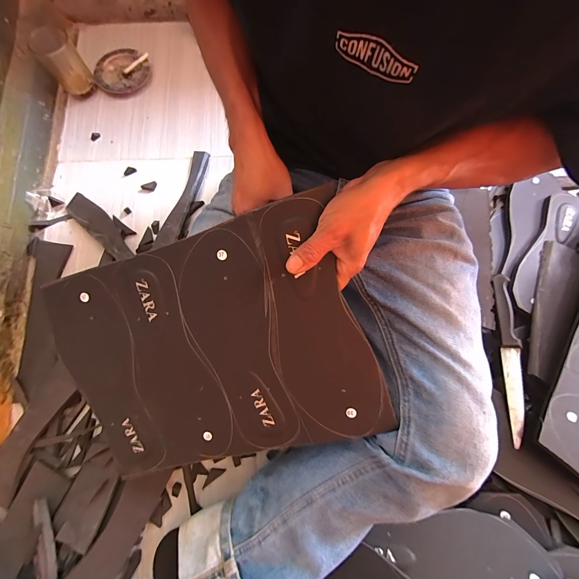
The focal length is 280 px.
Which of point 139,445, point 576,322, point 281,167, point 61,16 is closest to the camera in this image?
point 281,167

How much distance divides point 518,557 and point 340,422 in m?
0.276

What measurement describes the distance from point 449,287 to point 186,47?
759 mm

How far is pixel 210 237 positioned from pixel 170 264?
0.178 feet

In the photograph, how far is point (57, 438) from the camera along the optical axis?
0.423m

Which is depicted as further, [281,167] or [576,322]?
[576,322]

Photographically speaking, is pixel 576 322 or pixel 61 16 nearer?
pixel 576 322

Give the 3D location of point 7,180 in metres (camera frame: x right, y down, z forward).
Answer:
(-0.497, -0.193, 0.499)

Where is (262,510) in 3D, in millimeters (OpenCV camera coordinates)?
(-33, 266, 340)

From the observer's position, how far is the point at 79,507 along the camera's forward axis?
0.378 meters

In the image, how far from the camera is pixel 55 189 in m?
0.545

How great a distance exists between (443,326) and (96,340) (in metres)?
0.392

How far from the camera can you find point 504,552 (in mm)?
338

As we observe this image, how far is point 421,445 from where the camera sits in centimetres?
27.1

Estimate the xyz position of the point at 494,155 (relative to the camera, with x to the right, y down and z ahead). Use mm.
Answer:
(194, -127, 267)

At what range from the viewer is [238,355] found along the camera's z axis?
31.1cm

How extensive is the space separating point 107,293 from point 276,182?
22.8 centimetres

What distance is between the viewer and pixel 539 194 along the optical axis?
0.523 m

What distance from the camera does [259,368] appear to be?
0.311m

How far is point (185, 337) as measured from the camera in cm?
31.7

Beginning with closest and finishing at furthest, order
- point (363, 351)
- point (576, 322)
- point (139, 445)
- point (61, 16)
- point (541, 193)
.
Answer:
1. point (363, 351)
2. point (139, 445)
3. point (576, 322)
4. point (541, 193)
5. point (61, 16)

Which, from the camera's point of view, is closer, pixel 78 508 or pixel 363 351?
pixel 363 351

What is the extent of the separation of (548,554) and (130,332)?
551 millimetres
